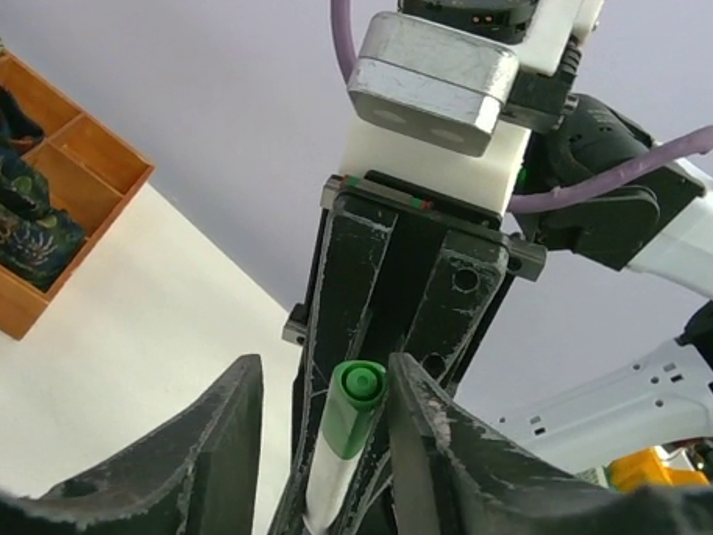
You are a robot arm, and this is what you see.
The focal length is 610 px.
Operator: From where this photo was taken, how far away is the surface at <372, 343>? A rough figure will do.
Robot: 23 cm
Operator: What's the z-distance of the surface at <256, 88> from the camera? A rough figure will do.
Robot: 72 cm
Operator: Compared with the surface at <13, 404>, is the surface at <209, 301> closer to the camera? Reply YES or NO.
Robot: NO
